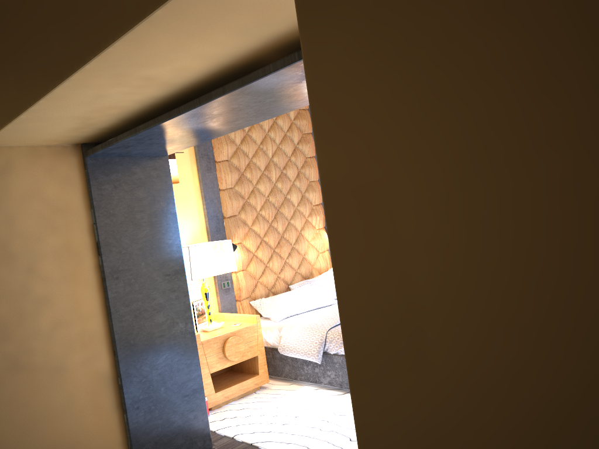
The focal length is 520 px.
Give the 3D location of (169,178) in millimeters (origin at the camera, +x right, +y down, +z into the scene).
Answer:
(-912, -402, 3634)

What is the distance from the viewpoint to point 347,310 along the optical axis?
1.11 m

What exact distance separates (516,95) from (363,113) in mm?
297

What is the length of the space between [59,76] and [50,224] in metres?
1.34

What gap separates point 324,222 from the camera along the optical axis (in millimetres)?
6428

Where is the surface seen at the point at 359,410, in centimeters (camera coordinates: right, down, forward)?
(13, 38, 112)

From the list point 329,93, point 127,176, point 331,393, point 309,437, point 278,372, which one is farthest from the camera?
point 278,372

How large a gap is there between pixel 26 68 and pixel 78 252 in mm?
1273

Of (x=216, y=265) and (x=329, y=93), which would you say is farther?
(x=216, y=265)

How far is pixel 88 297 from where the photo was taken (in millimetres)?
3221

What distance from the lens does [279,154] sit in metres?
5.95

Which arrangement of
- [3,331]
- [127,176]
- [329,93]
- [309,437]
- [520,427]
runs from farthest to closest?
[309,437] → [127,176] → [3,331] → [329,93] → [520,427]

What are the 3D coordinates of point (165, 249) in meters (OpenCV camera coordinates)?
(-0.92, 0.10, 3.57)

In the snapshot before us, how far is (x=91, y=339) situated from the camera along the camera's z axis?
3.22 meters

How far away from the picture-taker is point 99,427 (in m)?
3.21

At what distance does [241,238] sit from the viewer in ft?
18.1

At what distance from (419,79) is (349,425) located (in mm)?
3277

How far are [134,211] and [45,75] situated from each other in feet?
4.65

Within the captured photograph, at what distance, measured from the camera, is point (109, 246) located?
10.8ft

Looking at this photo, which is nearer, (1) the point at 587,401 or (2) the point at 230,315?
(1) the point at 587,401

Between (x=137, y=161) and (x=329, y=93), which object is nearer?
(x=329, y=93)

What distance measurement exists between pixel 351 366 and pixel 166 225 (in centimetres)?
270

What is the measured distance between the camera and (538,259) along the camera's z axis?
81 cm
